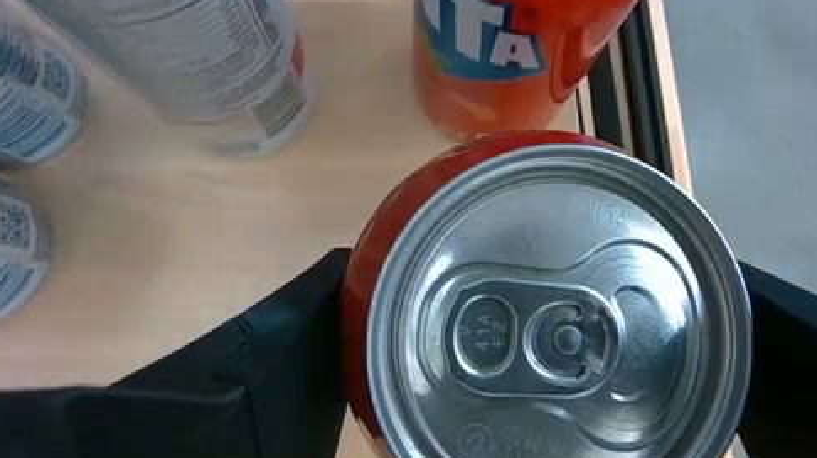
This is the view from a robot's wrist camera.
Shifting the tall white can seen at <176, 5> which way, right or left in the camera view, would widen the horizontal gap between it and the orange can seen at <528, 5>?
left
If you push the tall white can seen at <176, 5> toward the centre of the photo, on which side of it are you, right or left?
left
